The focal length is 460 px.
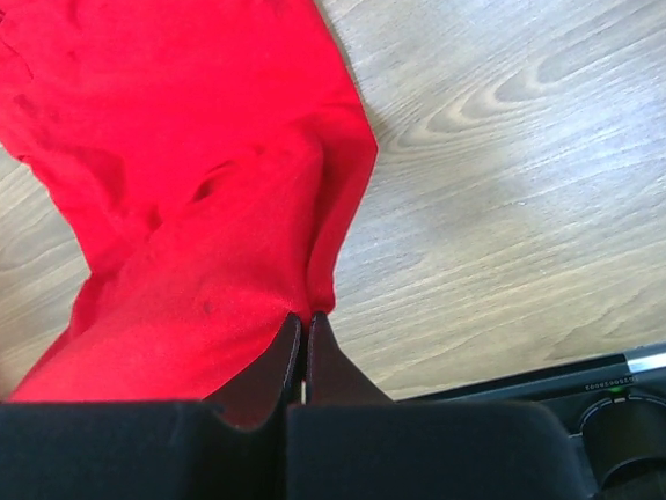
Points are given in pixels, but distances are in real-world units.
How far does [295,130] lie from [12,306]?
0.360 meters

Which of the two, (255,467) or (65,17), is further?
(65,17)

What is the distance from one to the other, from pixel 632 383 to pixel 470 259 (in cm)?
14.2

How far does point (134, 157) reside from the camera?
1.092ft

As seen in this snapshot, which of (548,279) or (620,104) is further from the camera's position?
(548,279)

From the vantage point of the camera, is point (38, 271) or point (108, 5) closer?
point (108, 5)

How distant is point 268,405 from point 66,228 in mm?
384

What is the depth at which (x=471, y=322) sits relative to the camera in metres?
0.326

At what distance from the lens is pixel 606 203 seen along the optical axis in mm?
274

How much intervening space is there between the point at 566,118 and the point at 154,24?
0.260 m

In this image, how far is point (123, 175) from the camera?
0.339 meters

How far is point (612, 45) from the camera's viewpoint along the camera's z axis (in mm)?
244

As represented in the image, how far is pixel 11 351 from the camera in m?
0.474

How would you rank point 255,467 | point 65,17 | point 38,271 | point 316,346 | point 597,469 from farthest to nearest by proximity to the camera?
point 38,271, point 65,17, point 597,469, point 316,346, point 255,467

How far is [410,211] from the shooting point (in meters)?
0.306

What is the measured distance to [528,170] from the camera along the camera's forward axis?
0.912ft

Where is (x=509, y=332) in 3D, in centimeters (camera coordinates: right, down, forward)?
(12.5, 5.9, 32.2)

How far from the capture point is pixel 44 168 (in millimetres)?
349

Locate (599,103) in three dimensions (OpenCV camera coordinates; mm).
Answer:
(148, -82, 255)

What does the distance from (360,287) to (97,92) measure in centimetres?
23.3

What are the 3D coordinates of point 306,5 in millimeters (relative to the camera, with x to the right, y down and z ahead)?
(-16, -144, 269)

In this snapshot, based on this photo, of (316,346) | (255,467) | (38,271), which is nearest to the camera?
(255,467)

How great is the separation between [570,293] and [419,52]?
18.2 cm
